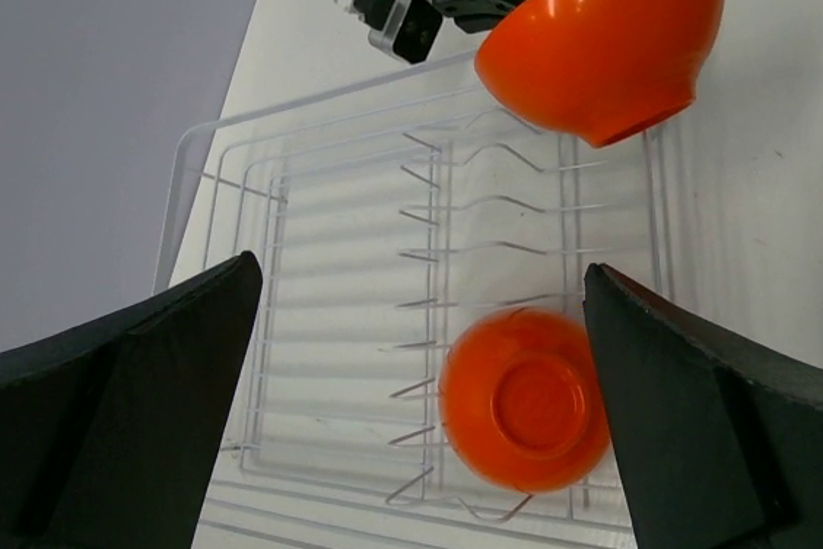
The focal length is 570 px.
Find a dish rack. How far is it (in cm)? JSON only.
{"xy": [402, 209], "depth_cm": 50.8}
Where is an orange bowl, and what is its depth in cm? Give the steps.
Position in the image: (521, 408)
Edge pixels: (500, 313), (540, 491)
Size in the image = √((540 − 500)² + (491 − 313)²) = 182 px
True size ≈ 9.7 cm
Depth = focal length × true size / size in the image = 570 × 9.7 / 182 = 30.4 cm
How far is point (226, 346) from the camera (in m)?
0.130
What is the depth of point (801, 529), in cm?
6.3
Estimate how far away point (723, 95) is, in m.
0.393
